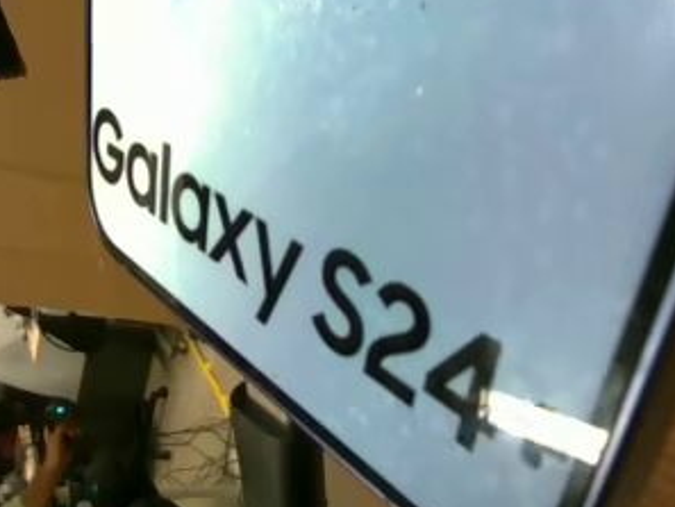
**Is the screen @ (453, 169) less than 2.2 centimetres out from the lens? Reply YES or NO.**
NO.

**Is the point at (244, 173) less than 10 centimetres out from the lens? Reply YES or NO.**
YES.

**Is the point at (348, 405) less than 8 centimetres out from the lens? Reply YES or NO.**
YES.

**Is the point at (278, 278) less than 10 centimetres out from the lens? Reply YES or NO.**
YES.

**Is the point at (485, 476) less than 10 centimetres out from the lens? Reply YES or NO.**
YES.

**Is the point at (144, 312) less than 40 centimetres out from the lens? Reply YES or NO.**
NO.

